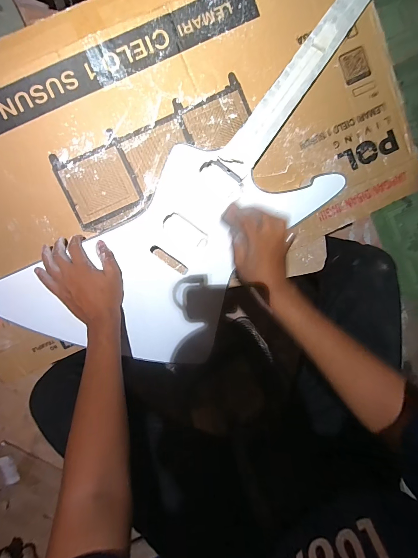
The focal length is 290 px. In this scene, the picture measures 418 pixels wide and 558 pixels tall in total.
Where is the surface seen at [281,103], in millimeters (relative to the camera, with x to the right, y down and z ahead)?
(117, -294, 464)

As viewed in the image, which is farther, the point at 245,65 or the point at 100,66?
the point at 245,65

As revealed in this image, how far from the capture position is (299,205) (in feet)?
1.629

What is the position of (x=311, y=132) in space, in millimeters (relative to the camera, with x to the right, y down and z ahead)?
(183, -272, 525)

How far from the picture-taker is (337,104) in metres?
0.522

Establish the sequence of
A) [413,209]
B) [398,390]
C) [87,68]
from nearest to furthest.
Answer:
[398,390]
[87,68]
[413,209]

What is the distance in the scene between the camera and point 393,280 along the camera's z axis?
1.624 ft

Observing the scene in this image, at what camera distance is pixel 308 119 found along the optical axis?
518 mm

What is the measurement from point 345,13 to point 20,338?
798mm

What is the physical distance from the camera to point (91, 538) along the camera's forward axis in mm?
268

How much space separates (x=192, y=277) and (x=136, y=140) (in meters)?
0.262

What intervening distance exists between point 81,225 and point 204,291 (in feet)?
0.827

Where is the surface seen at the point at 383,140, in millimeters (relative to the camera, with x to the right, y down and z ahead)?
(323, -265, 550)

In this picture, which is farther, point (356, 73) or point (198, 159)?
point (356, 73)

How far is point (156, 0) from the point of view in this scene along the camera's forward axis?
42.8cm

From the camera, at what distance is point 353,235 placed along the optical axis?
101.4 cm

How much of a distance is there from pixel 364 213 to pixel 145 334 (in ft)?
1.543

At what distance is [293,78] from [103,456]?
1.971ft

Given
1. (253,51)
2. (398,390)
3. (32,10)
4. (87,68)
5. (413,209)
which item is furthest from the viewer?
(413,209)

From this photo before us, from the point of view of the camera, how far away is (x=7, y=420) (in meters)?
0.930

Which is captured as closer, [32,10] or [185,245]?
[185,245]

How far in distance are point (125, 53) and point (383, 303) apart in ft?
1.935

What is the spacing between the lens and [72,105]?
1.454ft
